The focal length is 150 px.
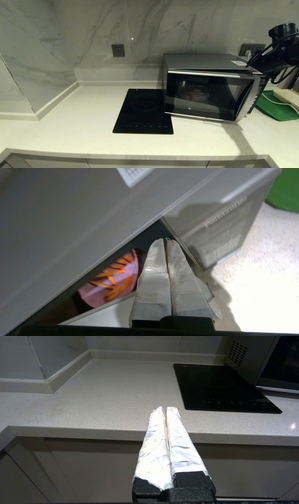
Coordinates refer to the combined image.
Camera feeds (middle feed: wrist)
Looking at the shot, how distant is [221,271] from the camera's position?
13.83 inches

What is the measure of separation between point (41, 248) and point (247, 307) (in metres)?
0.387

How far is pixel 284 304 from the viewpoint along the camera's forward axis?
0.958 feet

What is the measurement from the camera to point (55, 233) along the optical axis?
7.09 inches

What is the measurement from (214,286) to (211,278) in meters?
0.017

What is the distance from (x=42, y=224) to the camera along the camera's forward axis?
19.8 centimetres

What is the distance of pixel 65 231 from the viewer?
17.2 centimetres

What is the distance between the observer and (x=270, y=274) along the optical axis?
0.311 m

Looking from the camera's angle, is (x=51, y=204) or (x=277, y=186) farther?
(x=277, y=186)

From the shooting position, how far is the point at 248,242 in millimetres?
340

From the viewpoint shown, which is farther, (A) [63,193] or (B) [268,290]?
(B) [268,290]

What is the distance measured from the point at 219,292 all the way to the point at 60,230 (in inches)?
13.25

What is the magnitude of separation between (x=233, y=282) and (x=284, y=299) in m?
0.092

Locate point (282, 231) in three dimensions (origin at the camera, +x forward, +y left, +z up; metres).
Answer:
(0.317, -0.282, 0.044)

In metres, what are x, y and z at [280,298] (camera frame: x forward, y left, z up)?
(0.296, -0.261, -0.092)

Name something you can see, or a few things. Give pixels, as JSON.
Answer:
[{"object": "door", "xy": [224, 226]}]

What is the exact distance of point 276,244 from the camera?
316 mm
